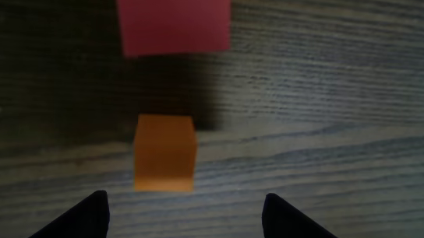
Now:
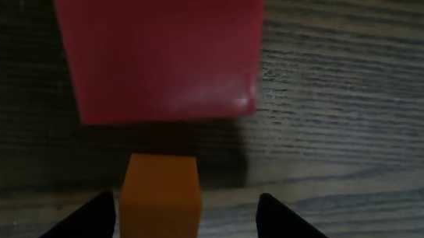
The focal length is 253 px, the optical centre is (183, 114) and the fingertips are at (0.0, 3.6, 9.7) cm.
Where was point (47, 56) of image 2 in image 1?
[71, 33]
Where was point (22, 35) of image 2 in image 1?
[53, 16]
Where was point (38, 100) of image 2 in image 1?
[63, 70]
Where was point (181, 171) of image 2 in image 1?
[179, 124]
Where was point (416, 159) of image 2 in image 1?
[366, 117]
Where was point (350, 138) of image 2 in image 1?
[314, 100]
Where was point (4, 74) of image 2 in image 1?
[37, 48]
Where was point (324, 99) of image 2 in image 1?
[291, 68]
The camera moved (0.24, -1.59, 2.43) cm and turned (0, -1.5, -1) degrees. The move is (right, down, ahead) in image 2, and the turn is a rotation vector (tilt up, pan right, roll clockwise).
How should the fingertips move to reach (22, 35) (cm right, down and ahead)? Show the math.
Match in image 1: (53, 16)
Lens distortion: small
Corrected for the turn = (53, 16) rotated by (0, 1.5, 1) degrees = (63, 15)
Shift in x = 63 - 22 = 41 px
Pixels from centre = 63 - 183 = -120 px
Depth = (focal length * move right - pixels from centre * move ahead) / shift = (253 * 0.24 - (-120) * 2.43) / 41 = (60.72 - (-291.6)) / 41 = 352.32 / 41 = 8.6 cm
Right of the camera = (x - centre x) * depth / focal length = (22 - 183) * 8.6 / 253 = -5.5 cm
Down from the camera = (y - centre y) * depth / focal length = (35 - 114) * 8.6 / 253 = -2.7 cm
From the fingertips = (right, down, depth) - fingertips = (-5.5, -2.7, 8.6) - (0.0, 3.6, 9.7) = (-5.5, -6.3, -1.1) cm
Would closing now pinch that exact spot? no
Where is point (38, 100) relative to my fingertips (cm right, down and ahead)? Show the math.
Match in image 1: (63, 70)
Lens distortion: small
Corrected for the turn = (63, 70) rotated by (0, 1.5, 1) degrees = (72, 69)
Shift in x = 72 - 38 = 34 px
Pixels from centre = 72 - 183 = -111 px
Depth = (focal length * move right - pixels from centre * move ahead) / shift = (253 * 0.24 - (-111) * 2.43) / 34 = (60.72 - (-269.73)) / 34 = 330.45 / 34 = 9.7 cm
Right of the camera = (x - centre x) * depth / focal length = (38 - 183) * 9.7 / 253 = -5.6 cm
Down from the camera = (y - centre y) * depth / focal length = (100 - 114) * 9.7 / 253 = -0.5 cm
From the fingertips = (right, down, depth) - fingertips = (-5.6, -0.5, 9.7) - (0.0, 3.6, 9.7) = (-5.6, -4.1, 0.0) cm
Would closing now pinch that exact spot? no
